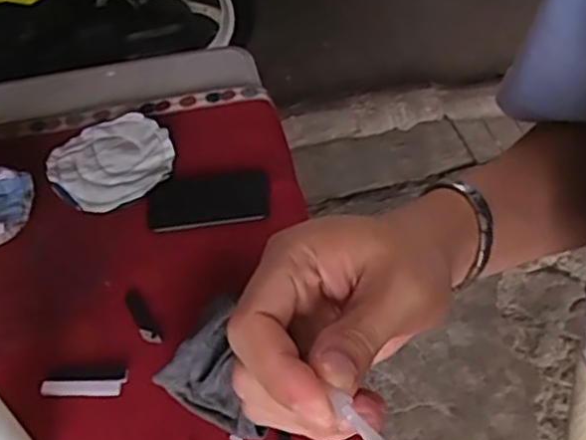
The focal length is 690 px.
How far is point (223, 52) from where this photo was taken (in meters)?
1.061

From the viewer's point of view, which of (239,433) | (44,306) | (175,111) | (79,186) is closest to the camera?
(239,433)

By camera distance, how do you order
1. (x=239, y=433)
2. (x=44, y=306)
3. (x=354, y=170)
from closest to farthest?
(x=239, y=433)
(x=44, y=306)
(x=354, y=170)

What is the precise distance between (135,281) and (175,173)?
0.562 feet

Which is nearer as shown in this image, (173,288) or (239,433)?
(239,433)

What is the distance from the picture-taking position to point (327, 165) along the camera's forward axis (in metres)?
1.956

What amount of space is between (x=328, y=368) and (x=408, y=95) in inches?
75.02

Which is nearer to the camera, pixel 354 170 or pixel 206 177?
pixel 206 177

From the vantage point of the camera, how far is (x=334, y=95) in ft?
6.946

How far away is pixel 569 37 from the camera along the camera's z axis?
13.90 inches

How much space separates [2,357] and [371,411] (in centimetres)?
61.2

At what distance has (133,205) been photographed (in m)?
0.884

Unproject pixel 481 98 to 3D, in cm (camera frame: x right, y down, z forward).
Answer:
(54.8, -35.6, 201.1)

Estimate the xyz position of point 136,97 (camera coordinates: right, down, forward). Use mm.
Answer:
(-228, -180, 1010)

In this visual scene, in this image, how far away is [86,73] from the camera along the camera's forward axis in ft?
3.446

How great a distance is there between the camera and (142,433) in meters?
0.692

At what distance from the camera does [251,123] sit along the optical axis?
3.205ft

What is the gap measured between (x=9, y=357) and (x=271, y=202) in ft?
1.146

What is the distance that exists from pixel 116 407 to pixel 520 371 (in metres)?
1.044

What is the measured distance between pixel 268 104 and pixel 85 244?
1.094 feet

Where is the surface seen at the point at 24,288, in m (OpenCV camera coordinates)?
(-0.313, 0.079, 0.813)

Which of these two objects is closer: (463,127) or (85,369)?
(85,369)

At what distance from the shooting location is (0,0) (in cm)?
161.3
